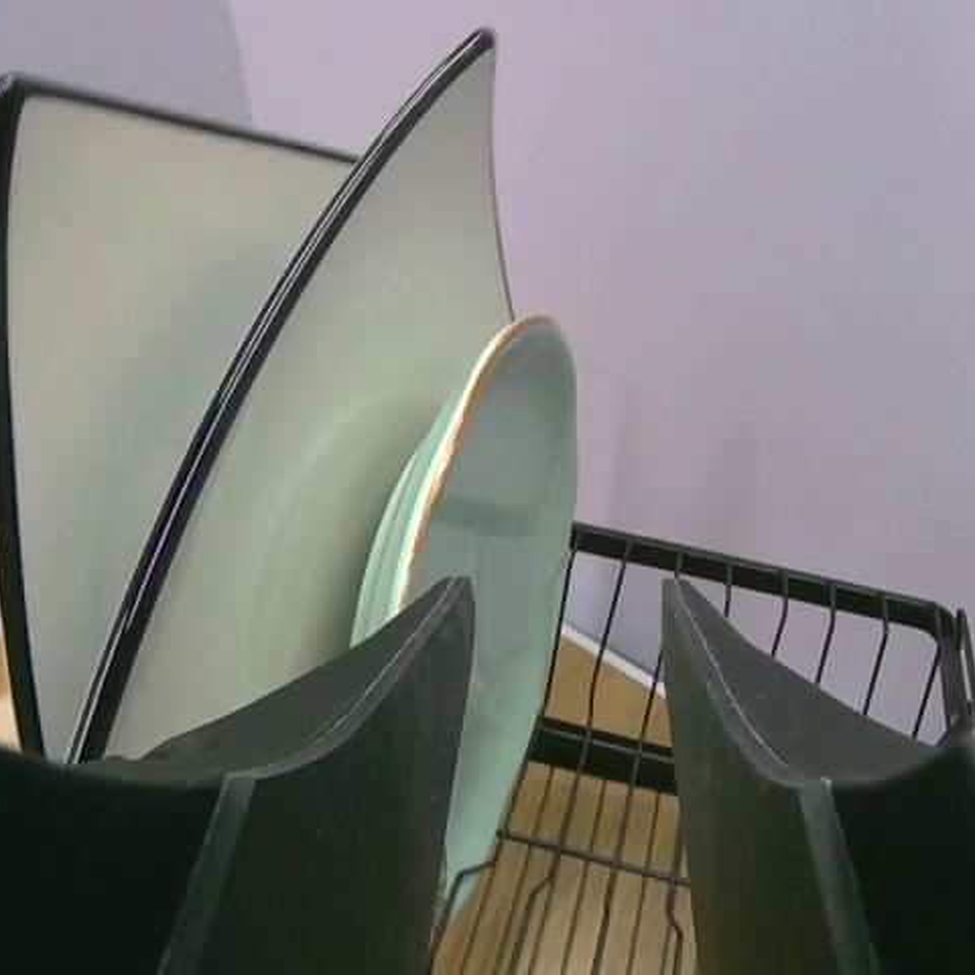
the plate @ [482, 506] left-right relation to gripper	left
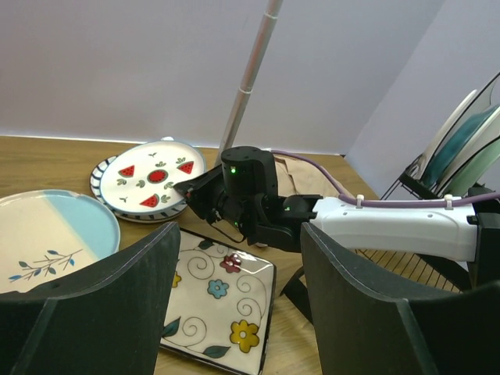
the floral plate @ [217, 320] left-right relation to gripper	left
